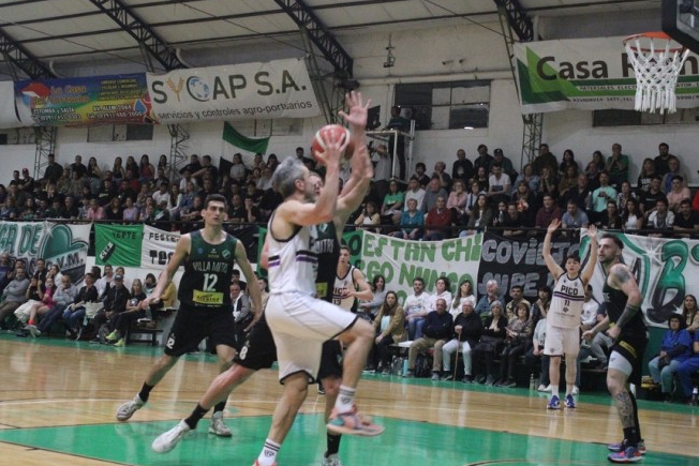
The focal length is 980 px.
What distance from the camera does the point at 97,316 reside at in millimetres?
24047

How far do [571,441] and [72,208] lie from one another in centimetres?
2186

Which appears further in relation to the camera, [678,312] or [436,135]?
[436,135]

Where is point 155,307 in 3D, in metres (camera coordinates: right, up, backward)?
(-4.60, -1.78, -23.28)

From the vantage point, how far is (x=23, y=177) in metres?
34.4

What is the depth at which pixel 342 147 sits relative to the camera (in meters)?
6.36

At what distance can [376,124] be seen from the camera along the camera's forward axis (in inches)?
1040

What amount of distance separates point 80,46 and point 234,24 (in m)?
6.48

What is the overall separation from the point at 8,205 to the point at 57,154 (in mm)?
4056

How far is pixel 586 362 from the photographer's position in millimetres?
17953

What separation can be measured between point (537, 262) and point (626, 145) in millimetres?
6045

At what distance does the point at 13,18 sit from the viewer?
31.0 m

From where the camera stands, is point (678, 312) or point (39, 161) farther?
point (39, 161)

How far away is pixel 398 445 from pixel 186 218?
17.7m

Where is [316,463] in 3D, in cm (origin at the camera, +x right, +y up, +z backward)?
(-26, -181, -769)

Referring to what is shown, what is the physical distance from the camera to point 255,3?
26734 mm

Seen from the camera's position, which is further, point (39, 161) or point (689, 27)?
point (39, 161)

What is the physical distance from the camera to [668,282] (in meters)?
17.8

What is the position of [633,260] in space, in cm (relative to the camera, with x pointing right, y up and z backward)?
(529, -52, -1830)

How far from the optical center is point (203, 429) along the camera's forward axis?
941 centimetres

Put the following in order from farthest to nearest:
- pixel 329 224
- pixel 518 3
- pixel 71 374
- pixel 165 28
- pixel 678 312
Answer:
pixel 165 28, pixel 518 3, pixel 678 312, pixel 71 374, pixel 329 224

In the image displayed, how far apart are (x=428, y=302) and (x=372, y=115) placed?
8.73 metres

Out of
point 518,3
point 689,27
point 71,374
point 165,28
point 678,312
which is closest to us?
point 689,27
